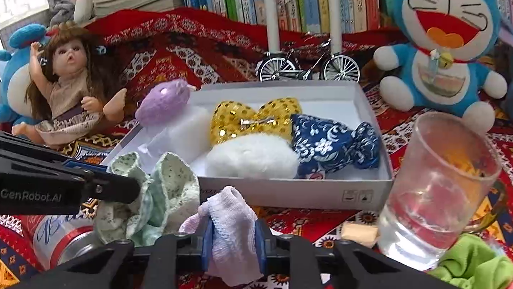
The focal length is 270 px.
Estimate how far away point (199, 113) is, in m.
0.310
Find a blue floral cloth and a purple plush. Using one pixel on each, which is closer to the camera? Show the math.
Blue floral cloth: at (326, 146), depth ≈ 24.2 cm
Purple plush: at (165, 101), depth ≈ 28.1 cm
Comparison: 24.2 < 28.1
Closer: blue floral cloth
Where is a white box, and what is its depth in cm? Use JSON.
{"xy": [355, 190], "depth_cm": 20.1}
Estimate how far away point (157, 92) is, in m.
0.288
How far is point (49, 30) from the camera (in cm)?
46.8
